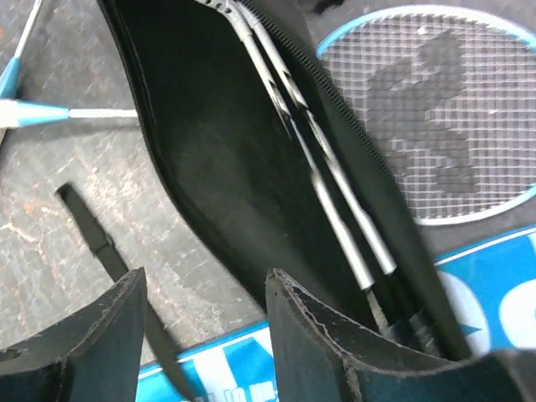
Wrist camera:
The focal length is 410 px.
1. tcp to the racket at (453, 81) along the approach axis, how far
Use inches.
About 10.0 inches, forward only.
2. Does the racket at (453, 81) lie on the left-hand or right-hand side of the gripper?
Going by the photo, right.
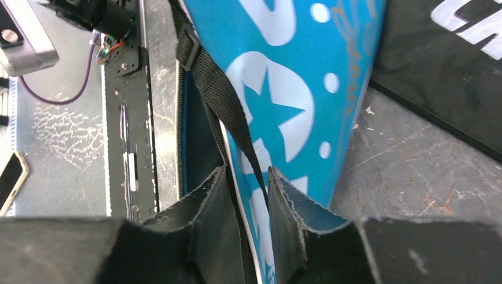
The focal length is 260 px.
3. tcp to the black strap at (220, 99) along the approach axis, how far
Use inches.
About 0.9 inches, forward only.
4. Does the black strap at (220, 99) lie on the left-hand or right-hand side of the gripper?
Going by the photo, left.
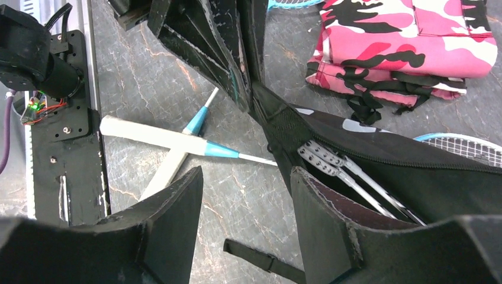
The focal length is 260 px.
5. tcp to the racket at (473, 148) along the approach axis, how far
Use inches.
About 5.7 inches, forward only.
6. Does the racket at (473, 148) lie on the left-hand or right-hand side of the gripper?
Going by the photo, right.
